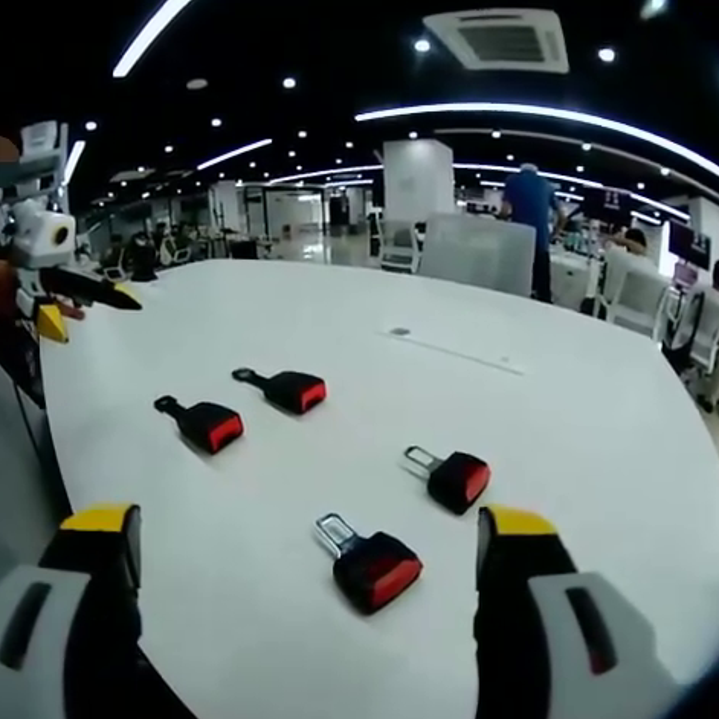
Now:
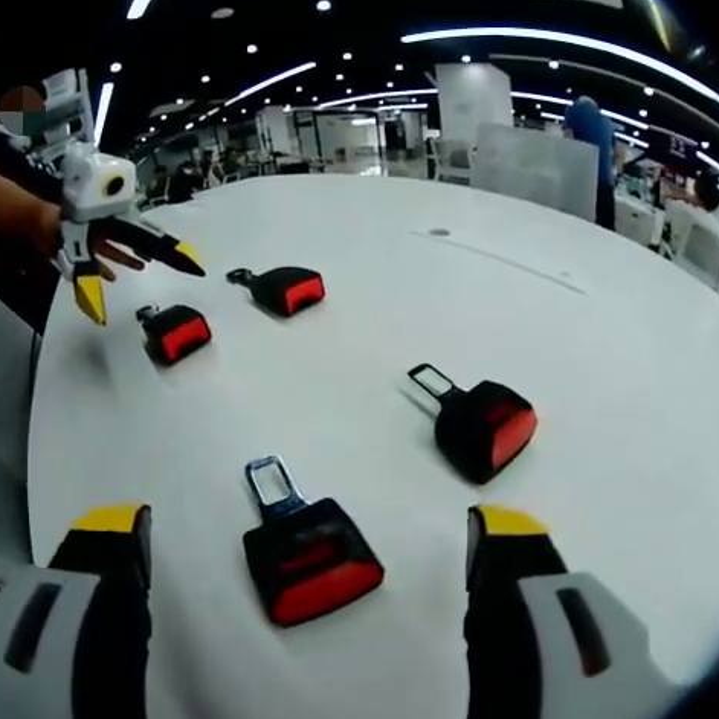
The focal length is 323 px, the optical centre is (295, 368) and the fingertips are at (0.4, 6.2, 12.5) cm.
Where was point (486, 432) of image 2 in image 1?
[461, 483]
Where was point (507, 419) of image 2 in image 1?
[473, 472]
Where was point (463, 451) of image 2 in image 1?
[447, 496]
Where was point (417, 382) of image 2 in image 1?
[410, 458]
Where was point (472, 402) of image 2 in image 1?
[449, 466]
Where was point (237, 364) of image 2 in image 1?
[272, 452]
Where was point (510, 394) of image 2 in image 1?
[472, 458]
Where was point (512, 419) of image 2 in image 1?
[475, 472]
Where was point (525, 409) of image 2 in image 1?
[483, 466]
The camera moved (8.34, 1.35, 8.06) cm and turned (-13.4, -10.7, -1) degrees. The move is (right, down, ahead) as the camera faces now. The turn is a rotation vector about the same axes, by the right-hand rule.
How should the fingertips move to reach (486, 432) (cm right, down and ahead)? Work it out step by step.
In image 1: (461, 483)
Lens distortion: too large to triangulate
Depth ≈ 13.5 cm
Right of the camera ≈ 9.2 cm
Down from the camera ≈ 3.1 cm
From the fingertips = (right, down, depth) - fingertips = (9.2, 3.1, 13.5) - (0.4, 6.2, 12.5) = (8.8, -3.1, 1.0) cm
Would the fingertips close on that exact spot? no
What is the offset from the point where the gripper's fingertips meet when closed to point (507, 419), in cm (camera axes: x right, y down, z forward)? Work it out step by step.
In image 1: (473, 472)
Lens distortion: too large to triangulate
Depth ≈ 13.6 cm
Right of the camera ≈ 10.7 cm
Down from the camera ≈ 2.6 cm
From the fingertips = (right, down, depth) - fingertips = (10.7, 2.6, 13.6) - (0.4, 6.2, 12.5) = (10.3, -3.6, 1.1) cm
Would the fingertips close on that exact spot? no
